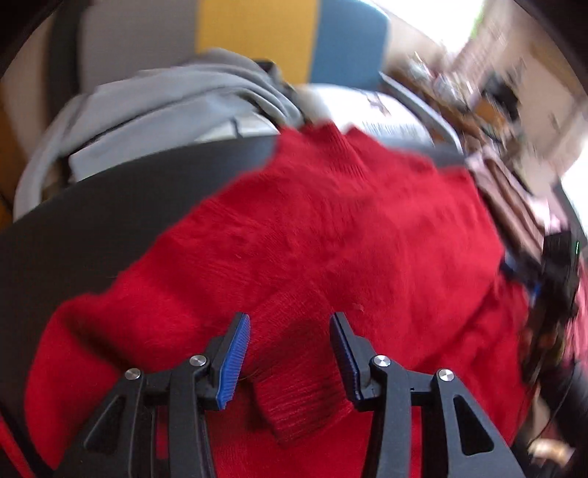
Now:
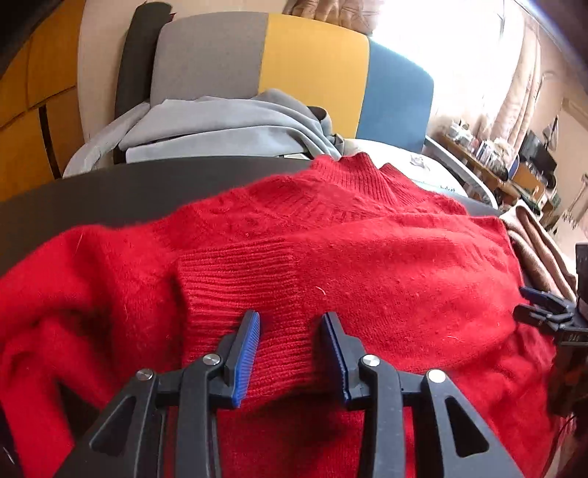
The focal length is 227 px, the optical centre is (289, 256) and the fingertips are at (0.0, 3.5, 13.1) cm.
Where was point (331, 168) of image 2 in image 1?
[299, 147]
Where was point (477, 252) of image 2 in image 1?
[450, 214]
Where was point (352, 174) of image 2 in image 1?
[321, 150]
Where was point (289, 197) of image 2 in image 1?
[265, 196]
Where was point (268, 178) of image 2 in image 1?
[238, 179]
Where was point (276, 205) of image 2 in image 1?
[255, 210]
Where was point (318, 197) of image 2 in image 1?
[294, 189]
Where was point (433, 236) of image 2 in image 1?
[410, 209]
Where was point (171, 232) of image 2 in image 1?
[158, 272]
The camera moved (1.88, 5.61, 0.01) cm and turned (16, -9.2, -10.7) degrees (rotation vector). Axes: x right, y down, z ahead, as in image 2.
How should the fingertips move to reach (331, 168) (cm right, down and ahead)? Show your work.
Match in image 1: (299, 147)
Lens distortion: small
Corrected for the turn = (299, 147) rotated by (-16, 9.2, 10.7) degrees = (347, 222)
Disparity in y = 222 - 168 = 54 px
Pixels from centre = 222 - 256 = -34 px
Depth = (focal length · move down - pixels from centre · move ahead) / disparity = (227 · 5.61 - (-34) · 0.01) / 54 = (1273.47 - (-0.34)) / 54 = 1273.81 / 54 = 23.6 cm
Right of the camera ≈ 4.7 cm
Down from the camera ≈ -9.7 cm
Offset = (right, down, depth) - fingertips = (4.7, -9.7, 23.6) - (0.0, 3.5, 13.1) = (4.7, -13.2, 10.5) cm
If I closed now, would that point be between the fingertips? no
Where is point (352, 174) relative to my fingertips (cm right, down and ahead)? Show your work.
Match in image 1: (321, 150)
Lens distortion: small
Corrected for the turn = (321, 150) rotated by (-16, 9.2, 10.7) degrees = (368, 228)
Disparity in y = 228 - 174 = 54 px
Pixels from centre = 228 - 256 = -28 px
Depth = (focal length · move down - pixels from centre · move ahead) / disparity = (227 · 5.61 - (-28) · 0.01) / 54 = (1273.47 - (-0.28)) / 54 = 1273.75 / 54 = 23.6 cm
Right of the camera ≈ 7.1 cm
Down from the camera ≈ -9.2 cm
Offset = (right, down, depth) - fingertips = (7.1, -9.2, 23.6) - (0.0, 3.5, 13.1) = (7.1, -12.7, 10.5) cm
If I closed now, would that point be between the fingertips? no
